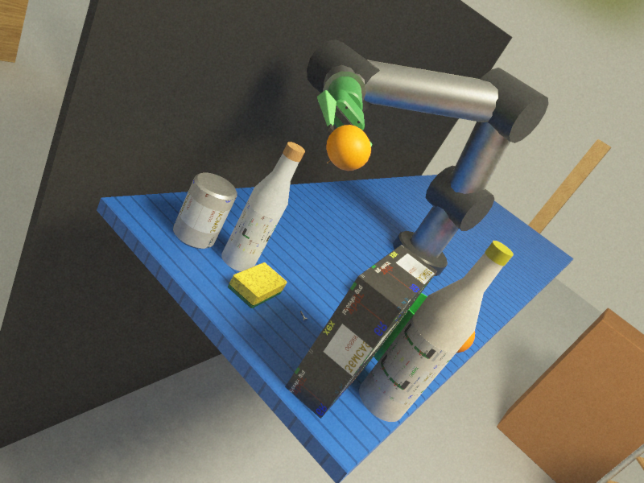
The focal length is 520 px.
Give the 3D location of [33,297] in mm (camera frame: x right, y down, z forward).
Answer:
(-604, 117, 1092)

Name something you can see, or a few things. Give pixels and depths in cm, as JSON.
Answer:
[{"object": "sponge", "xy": [257, 284], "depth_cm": 82.7}, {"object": "box", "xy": [359, 328], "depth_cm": 63.9}, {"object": "bottle", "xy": [262, 212], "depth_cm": 82.7}, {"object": "can", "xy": [204, 210], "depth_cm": 83.3}]

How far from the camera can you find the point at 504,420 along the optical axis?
2.477 meters

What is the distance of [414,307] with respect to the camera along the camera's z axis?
900mm

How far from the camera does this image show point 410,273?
698 mm

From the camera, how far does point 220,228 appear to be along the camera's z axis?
87.5cm

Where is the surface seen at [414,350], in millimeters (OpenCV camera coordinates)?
(124, 147, 704)

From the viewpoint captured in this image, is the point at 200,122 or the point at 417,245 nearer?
the point at 200,122

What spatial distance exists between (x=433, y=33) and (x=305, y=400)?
1.268 meters

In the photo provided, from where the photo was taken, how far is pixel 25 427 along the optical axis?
4.536ft

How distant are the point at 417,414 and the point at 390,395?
5.520 feet

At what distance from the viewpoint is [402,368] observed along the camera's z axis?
0.717 metres

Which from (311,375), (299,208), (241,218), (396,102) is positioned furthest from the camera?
(299,208)

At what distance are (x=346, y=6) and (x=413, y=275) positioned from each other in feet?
2.563

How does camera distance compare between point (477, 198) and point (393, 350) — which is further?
point (477, 198)

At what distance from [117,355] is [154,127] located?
754 mm

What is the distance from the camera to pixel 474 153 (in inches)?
43.00

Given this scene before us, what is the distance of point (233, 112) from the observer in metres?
1.163
